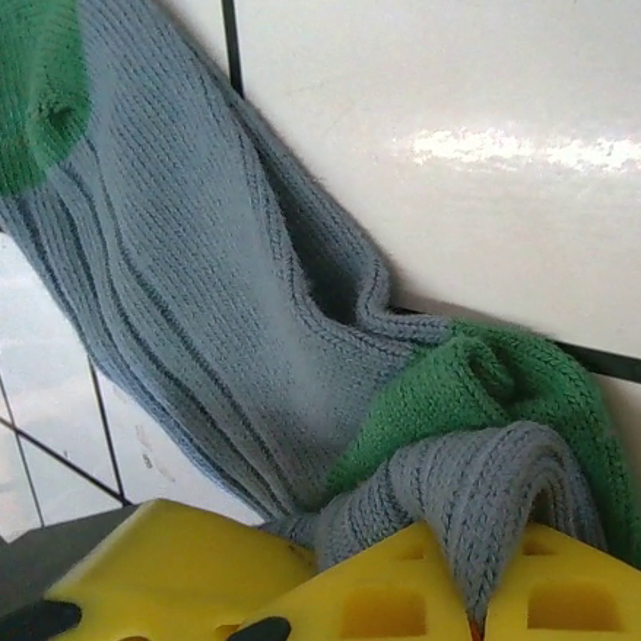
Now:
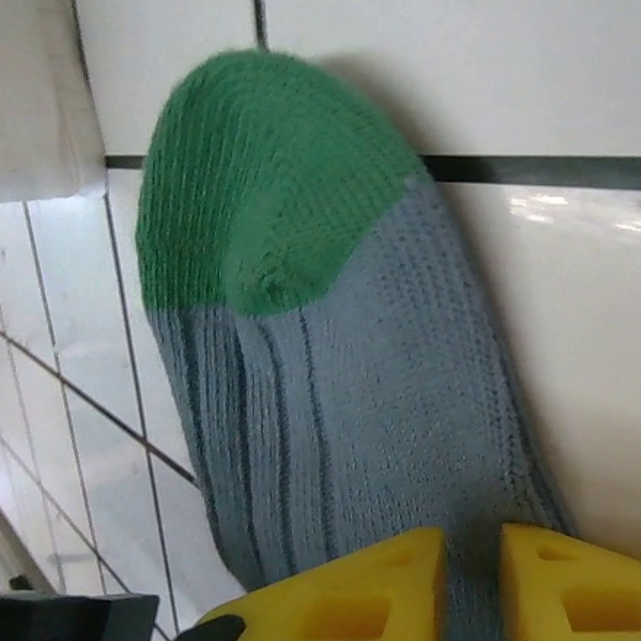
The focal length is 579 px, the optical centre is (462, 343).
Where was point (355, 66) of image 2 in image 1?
out of view
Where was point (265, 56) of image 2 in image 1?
out of view
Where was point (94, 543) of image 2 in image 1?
[10, 417]
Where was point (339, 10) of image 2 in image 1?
out of view
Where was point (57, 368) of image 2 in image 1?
out of view
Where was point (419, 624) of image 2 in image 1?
on the gripper
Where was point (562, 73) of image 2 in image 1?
out of view
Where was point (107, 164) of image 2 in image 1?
out of view
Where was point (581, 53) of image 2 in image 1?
out of view
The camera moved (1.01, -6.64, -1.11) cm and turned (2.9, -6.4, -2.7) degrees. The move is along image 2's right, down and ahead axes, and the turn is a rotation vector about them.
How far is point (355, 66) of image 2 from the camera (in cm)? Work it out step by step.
Same point in image 1: out of view, so can't triangulate
Depth by eye ~ 9.8 cm
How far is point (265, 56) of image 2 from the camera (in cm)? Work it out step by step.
Same point in image 1: out of view, so can't triangulate
Depth by eye ~ 9.9 cm
